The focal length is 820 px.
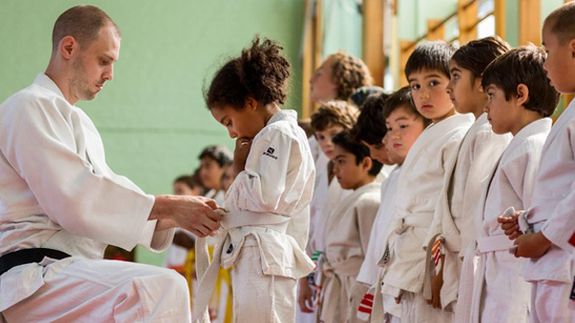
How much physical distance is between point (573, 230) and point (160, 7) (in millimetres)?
8923

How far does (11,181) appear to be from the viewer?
276 cm

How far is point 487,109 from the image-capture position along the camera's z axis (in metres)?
2.80

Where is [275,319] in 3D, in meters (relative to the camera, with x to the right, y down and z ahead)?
(-0.04, 0.58, 2.98)

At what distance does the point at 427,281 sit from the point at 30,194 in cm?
147

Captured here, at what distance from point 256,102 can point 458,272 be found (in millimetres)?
1008

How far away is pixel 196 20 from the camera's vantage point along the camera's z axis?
1056cm

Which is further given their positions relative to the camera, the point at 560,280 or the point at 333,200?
the point at 333,200

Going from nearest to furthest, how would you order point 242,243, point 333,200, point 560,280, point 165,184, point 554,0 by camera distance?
point 560,280 < point 242,243 < point 554,0 < point 333,200 < point 165,184

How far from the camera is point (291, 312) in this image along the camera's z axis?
304 cm

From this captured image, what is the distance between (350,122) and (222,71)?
148 centimetres

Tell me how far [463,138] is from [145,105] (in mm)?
7704

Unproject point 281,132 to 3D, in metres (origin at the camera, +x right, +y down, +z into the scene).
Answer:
(-0.02, -0.11, 3.04)

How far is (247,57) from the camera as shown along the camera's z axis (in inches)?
127

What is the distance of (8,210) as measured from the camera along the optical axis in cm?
273

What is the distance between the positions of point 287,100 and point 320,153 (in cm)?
185

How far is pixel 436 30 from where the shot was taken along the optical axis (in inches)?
237

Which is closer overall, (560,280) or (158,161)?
(560,280)

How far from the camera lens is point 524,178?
259 cm

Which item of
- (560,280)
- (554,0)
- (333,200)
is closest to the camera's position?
(560,280)

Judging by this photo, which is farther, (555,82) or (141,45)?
(141,45)

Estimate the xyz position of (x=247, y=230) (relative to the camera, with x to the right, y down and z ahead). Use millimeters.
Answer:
(-148, 257, 3037)

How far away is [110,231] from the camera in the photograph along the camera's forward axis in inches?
107
